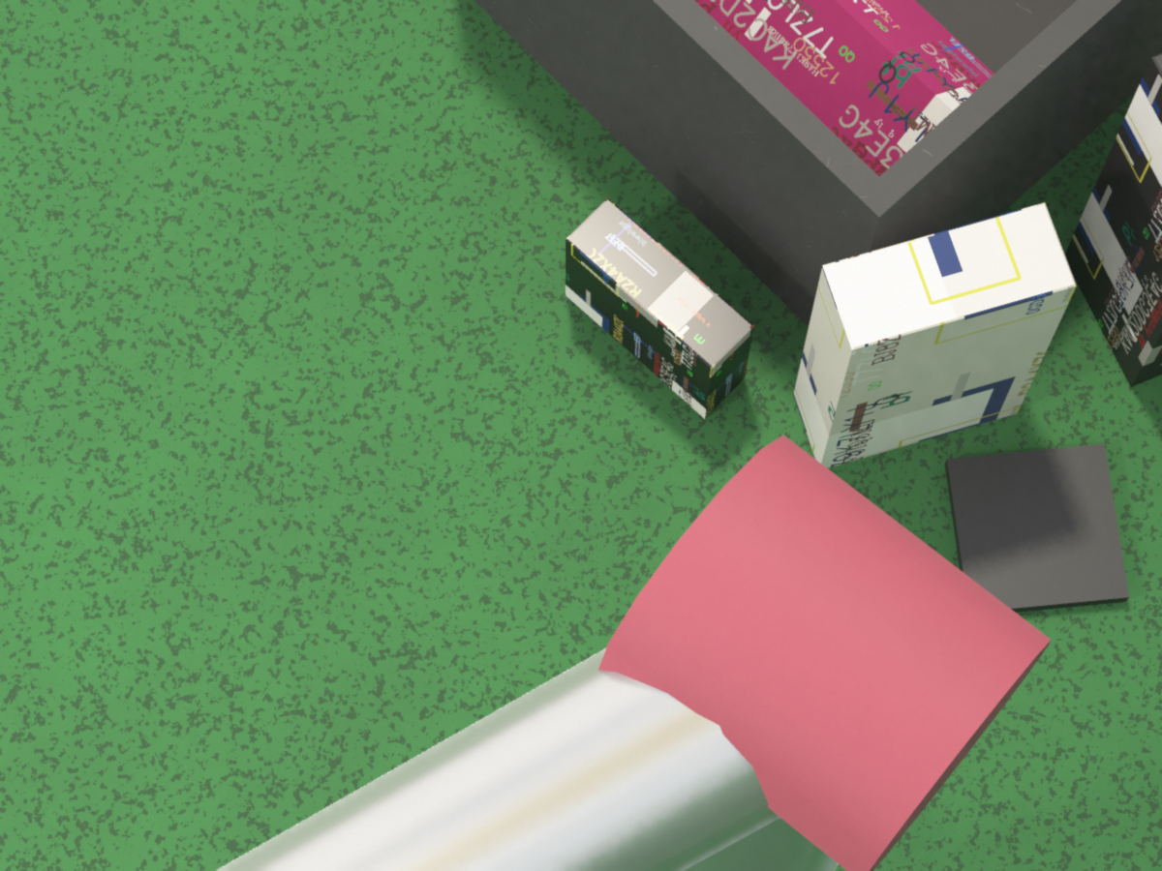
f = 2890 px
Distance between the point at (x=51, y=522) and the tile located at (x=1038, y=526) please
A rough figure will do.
0.4 m

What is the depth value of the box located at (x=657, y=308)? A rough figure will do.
1.2 m

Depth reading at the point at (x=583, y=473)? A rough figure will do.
1.3 m

